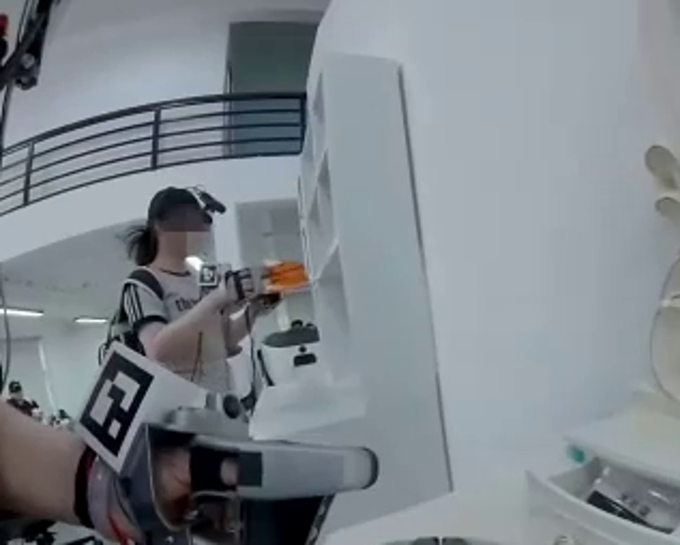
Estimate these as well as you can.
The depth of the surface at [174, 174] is 123 in.
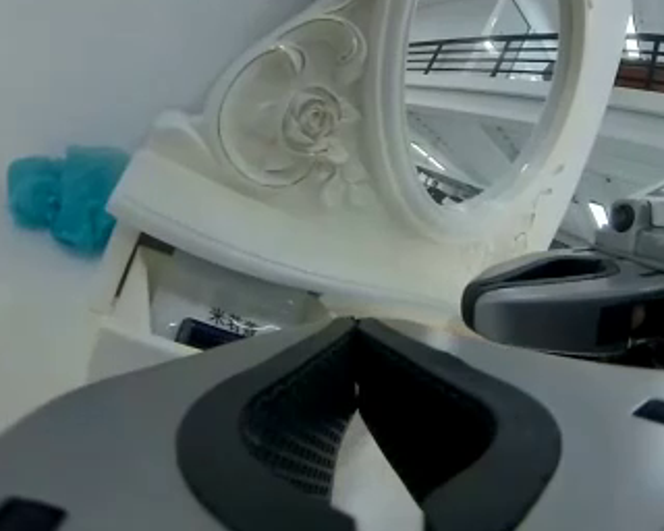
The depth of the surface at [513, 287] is 5 in.
